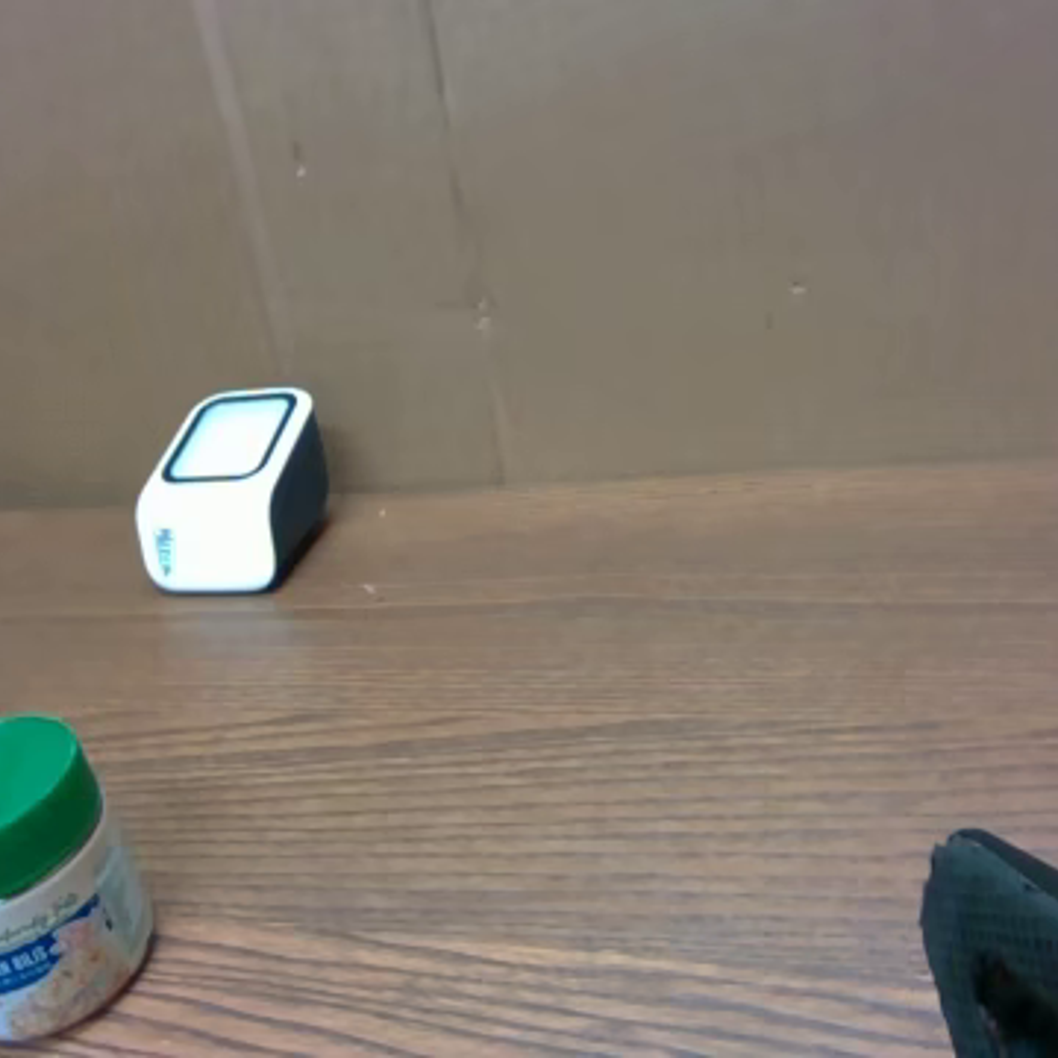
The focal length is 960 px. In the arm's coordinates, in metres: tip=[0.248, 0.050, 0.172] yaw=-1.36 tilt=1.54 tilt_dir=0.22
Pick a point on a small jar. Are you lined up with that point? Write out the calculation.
Small jar: at (1, 780)
Where the gripper would land if lowered straight down: below the image
Offset right in the image: about -0.167 m
Offset up in the image: about 0.157 m
Image right, in the arm's axes = (cos(yaw), sin(yaw)) = (cos(-1.36), sin(-1.36)) = (0.209, -0.978)
Image up, in the arm's axes = (-sin(yaw), cos(yaw)) = (0.978, 0.209)
Move = offset right * image right + offset up * image up = -0.167 * (0.209, -0.978) + 0.157 * (0.978, 0.209) = (0.119, 0.196) m
Goal = tip + move = (0.248, 0.050) + (0.119, 0.196) = (0.367, 0.246) m
Distance to move = sqrt(0.119^2 + 0.196^2) = 0.229 m
Lined up (within 0.02 m)? 0.229 >= 0.02, so no
